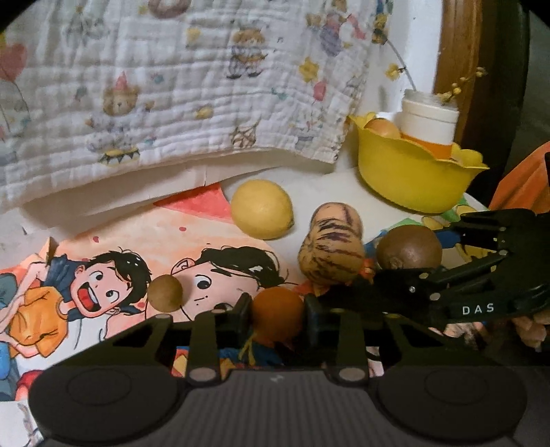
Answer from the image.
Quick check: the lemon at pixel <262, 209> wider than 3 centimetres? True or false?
True.

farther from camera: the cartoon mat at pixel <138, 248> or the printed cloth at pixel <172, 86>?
The cartoon mat.

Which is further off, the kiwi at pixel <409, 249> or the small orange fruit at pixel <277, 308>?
The kiwi.

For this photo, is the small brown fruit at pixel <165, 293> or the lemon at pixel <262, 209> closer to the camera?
The small brown fruit.

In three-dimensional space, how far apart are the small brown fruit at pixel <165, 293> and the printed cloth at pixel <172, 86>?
~16.4 centimetres.

